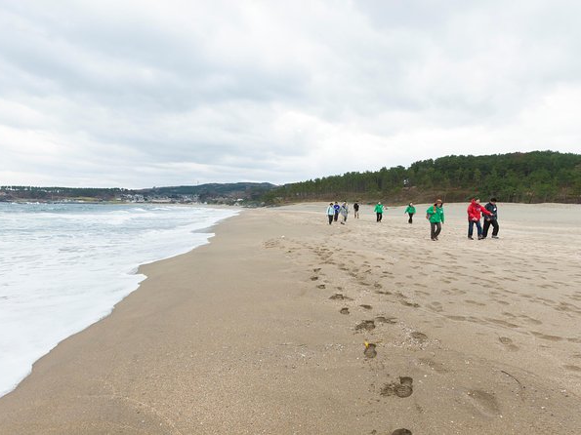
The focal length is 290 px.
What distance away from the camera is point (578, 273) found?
6.44 m

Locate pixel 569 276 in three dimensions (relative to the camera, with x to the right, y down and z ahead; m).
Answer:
(5.76, 1.23, 6.22)

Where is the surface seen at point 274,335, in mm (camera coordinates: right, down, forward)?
(-208, 1548, 3847)

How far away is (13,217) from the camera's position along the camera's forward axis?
3204 centimetres

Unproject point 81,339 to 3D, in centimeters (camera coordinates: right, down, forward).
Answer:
(-303, 178, 419)

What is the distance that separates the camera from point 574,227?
18.5 metres

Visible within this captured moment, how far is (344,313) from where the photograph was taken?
447 cm

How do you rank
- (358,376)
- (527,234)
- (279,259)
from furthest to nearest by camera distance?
1. (527,234)
2. (279,259)
3. (358,376)

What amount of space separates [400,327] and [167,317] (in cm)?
353

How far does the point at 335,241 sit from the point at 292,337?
28.9 feet

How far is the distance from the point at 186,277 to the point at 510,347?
20.9 ft

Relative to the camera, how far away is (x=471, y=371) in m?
2.91

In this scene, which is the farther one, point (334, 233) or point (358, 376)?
point (334, 233)

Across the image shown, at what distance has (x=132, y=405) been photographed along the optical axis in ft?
8.59

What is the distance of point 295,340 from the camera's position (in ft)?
12.0

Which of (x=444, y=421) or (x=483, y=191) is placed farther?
(x=483, y=191)

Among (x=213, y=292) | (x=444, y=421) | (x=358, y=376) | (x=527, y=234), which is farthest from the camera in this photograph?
(x=527, y=234)

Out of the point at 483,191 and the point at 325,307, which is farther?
the point at 483,191

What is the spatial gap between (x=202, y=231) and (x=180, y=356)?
1766 centimetres

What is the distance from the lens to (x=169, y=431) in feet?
7.45

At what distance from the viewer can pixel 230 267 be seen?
26.2ft

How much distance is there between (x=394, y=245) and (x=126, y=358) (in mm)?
9382

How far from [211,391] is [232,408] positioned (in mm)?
334
